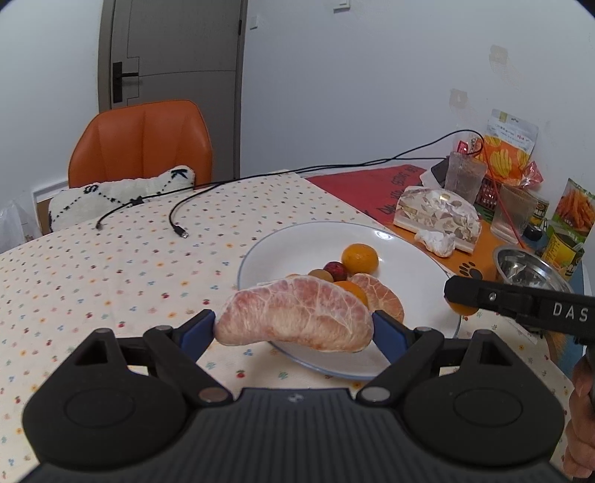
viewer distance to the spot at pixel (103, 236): 335 mm
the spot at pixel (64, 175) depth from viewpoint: 1106 mm
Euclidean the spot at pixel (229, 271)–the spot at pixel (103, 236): 216 mm
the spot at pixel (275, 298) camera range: 145 mm
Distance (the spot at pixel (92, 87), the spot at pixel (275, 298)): 1619 mm
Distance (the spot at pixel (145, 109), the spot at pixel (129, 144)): 126 mm
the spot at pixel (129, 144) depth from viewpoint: 701 mm
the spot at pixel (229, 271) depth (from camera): 298 mm
